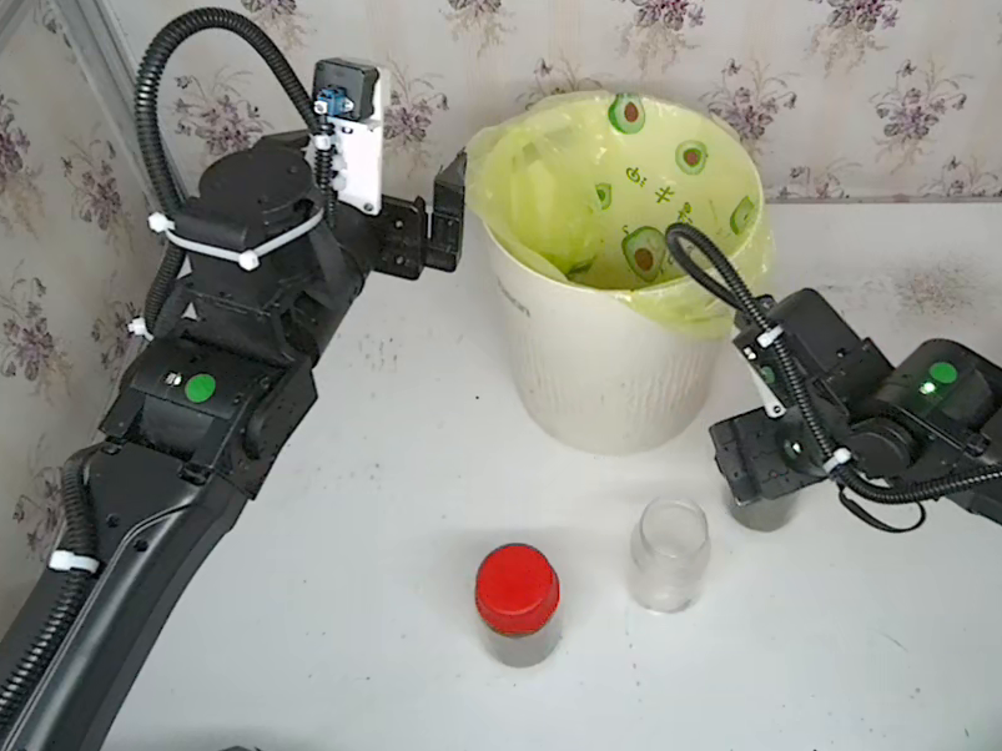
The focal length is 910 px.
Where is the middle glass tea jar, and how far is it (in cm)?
(665, 565), 89.5 cm
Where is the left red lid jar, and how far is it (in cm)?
(518, 588), 77.2 cm
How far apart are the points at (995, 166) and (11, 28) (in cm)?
116.5
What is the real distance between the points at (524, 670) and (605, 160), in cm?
50.1
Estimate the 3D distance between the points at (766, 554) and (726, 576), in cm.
4.6
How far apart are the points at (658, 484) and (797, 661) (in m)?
0.224
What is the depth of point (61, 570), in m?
0.417
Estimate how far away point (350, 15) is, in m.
1.067
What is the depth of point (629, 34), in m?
1.094
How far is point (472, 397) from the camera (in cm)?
102.7
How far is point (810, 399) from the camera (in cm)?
57.0
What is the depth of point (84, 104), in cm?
106.3
